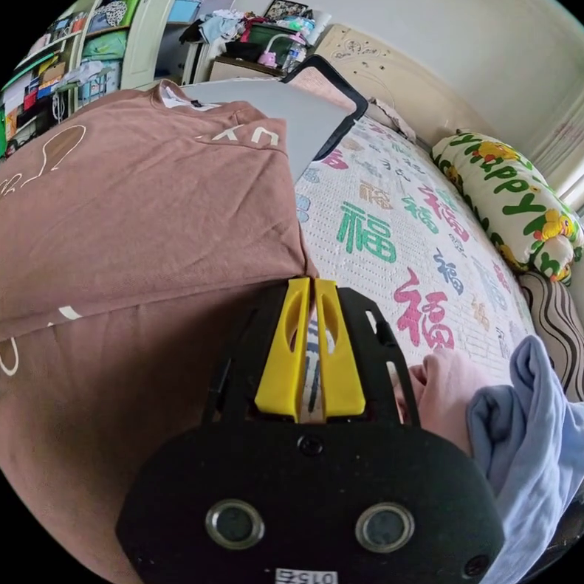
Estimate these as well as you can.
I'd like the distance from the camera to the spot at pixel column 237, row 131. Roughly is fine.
around 25 cm
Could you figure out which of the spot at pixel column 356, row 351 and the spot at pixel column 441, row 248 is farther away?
the spot at pixel column 441, row 248
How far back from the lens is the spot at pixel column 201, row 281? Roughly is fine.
around 14 cm
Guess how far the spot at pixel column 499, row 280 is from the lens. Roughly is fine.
around 48 cm
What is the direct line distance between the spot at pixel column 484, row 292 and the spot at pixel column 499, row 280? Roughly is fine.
around 25 cm
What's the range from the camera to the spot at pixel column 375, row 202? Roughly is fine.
around 35 cm
